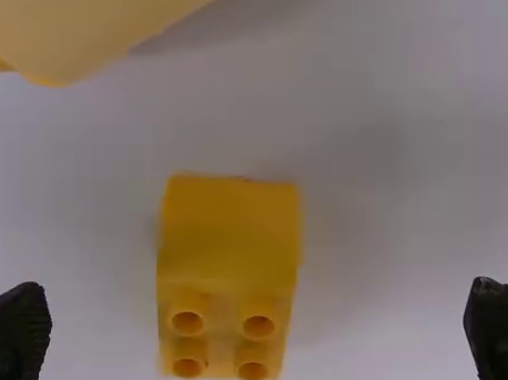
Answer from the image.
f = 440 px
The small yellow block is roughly 2.9 cm across.
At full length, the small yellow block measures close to 4.8 cm.
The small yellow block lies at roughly 9.1 cm from the camera.
